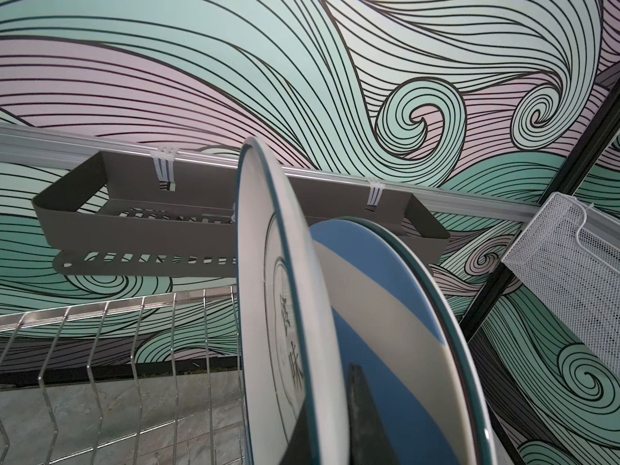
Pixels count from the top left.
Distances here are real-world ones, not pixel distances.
Straight-line distance, the spot at (85, 438) to the spot at (79, 329): 15.5 centimeters.
Straight-line distance, the spot at (247, 19) to the spot at (274, 69): 5.2 centimeters.
Straight-line distance, the spot at (175, 21) to the spot at (74, 155): 17.9 centimeters.
Between the spot at (85, 438) and the spot at (74, 155), the nearer to the camera turns out to be the spot at (74, 155).
From the viewpoint of this photo, the spot at (279, 120) is 35.1 centimeters away.
